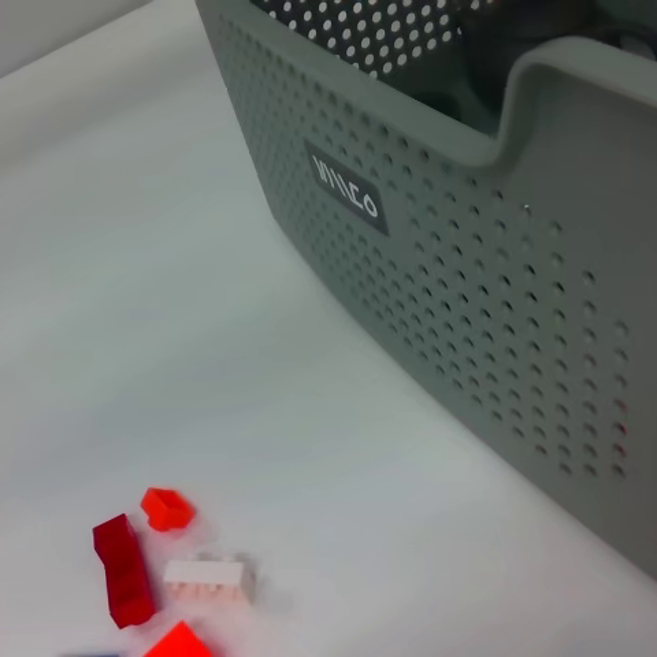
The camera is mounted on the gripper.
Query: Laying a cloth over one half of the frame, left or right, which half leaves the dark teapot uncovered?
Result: left
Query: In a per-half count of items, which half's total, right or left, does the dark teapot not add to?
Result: left
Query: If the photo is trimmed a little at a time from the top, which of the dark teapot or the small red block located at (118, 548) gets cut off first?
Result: the dark teapot
